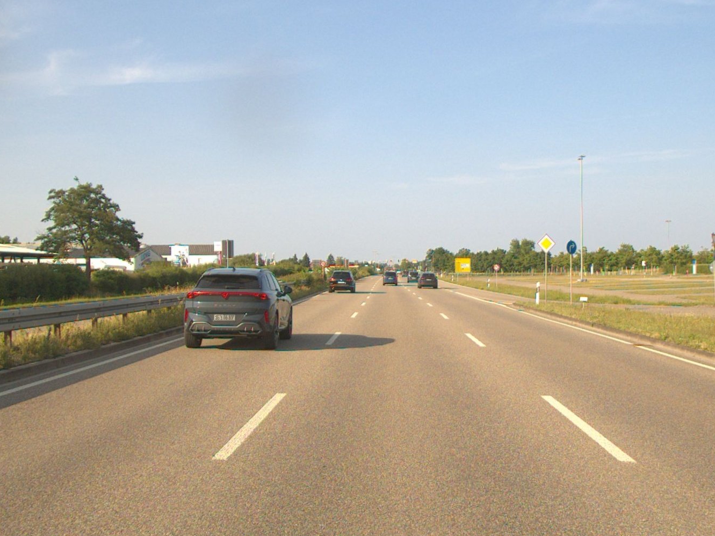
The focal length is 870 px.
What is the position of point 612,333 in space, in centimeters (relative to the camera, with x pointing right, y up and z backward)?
(669, -165, -2239)

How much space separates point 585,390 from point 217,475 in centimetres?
637

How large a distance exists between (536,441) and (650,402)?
329 cm

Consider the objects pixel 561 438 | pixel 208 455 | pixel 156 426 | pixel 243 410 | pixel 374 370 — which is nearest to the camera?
pixel 208 455

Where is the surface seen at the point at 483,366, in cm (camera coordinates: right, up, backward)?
(209, -156, -1432)

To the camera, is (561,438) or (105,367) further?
(105,367)

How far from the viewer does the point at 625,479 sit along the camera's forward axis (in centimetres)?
629

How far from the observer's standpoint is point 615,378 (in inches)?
506

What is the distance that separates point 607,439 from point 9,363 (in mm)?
8598

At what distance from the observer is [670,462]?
23.2 feet

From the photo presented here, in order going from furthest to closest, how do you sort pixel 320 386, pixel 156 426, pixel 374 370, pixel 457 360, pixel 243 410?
pixel 457 360 > pixel 374 370 > pixel 320 386 > pixel 243 410 > pixel 156 426

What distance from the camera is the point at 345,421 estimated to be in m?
9.06

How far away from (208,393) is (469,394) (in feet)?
10.8

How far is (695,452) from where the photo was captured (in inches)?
295

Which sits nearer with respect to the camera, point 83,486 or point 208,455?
point 83,486

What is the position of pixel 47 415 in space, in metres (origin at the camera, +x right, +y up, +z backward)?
(-3.31, -1.51, -9.48)

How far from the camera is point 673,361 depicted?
15.4m

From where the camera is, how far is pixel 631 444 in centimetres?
774

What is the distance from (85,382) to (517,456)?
6963 millimetres

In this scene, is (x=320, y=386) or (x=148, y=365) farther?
(x=148, y=365)

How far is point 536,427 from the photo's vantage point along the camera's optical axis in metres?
8.63

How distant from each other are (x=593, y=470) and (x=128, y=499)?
11.3 ft

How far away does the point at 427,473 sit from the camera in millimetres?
6585
